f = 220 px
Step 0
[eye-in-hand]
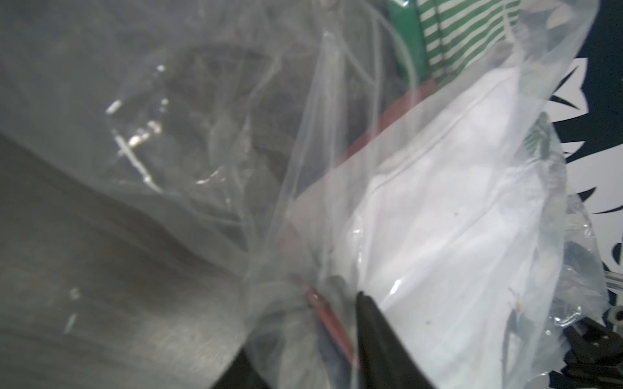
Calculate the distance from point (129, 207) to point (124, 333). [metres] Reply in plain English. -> Approximately 0.051 m.
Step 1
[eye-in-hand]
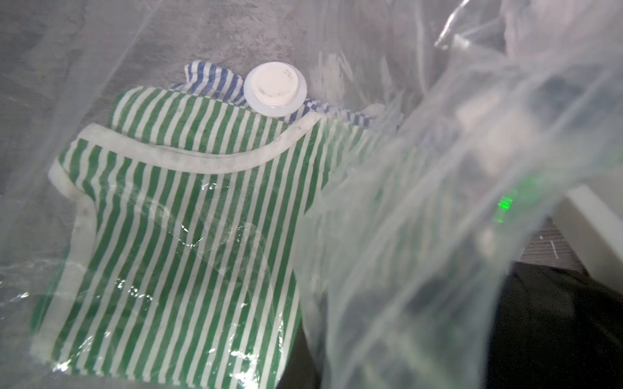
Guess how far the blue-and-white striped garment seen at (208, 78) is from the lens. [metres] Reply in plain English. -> Somewhere near 0.203 m.
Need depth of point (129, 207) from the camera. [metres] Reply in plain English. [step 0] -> Depth: 0.091 m.
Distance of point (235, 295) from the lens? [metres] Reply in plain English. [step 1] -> Roughly 0.157 m.
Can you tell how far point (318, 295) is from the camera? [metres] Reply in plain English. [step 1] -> 0.123 m.
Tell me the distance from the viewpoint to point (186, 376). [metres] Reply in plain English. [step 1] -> I'd estimate 0.143 m.
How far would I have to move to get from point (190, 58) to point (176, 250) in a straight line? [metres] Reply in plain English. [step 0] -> I get 0.080 m.
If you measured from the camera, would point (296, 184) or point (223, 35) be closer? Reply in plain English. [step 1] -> Should be point (296, 184).
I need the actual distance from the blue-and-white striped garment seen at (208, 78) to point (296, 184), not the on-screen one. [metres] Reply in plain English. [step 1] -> Straight line: 0.139 m.
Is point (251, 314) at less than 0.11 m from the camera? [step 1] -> Nope
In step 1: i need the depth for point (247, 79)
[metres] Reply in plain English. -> 0.202 m from the camera.
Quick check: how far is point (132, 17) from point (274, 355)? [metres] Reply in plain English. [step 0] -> Straight line: 0.135 m.
